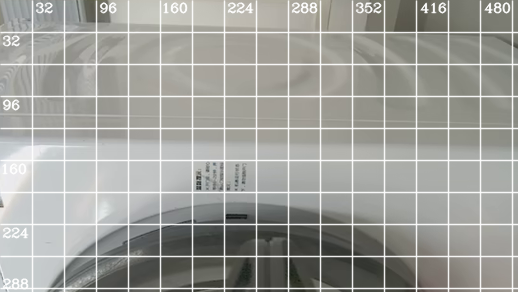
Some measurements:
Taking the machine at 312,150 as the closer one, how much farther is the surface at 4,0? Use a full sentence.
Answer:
The difference in camera distance, the surface at 4,0 minus the machine at 312,150, is 67.3 cm.
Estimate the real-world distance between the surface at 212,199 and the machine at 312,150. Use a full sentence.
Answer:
The surface at 212,199 and the machine at 312,150 sit about 9.9 cm from each other.
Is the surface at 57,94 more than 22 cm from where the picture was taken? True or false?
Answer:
True
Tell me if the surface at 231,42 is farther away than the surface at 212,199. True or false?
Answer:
True
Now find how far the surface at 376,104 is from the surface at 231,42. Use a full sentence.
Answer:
distance from the surface at 231,42 to the surface at 376,104 is roughly 25.2 cm
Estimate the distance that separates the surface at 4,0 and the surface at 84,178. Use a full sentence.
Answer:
The vector from the surface at 4,0 to the surface at 84,178 has a length of 86.6 cm.
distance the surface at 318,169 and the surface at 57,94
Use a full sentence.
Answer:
The distance of the surface at 318,169 from the surface at 57,94 is about 27.9 cm.
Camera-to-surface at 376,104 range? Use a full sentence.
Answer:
The surface at 376,104 appears at a camera distance of 47.7 cm.
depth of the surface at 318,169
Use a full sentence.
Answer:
The camera sees the surface at 318,169 at a depth of 39.9 cm.
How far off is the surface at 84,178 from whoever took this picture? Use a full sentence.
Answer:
The z-distance from the camera to the surface at 84,178 is 40.7 cm.
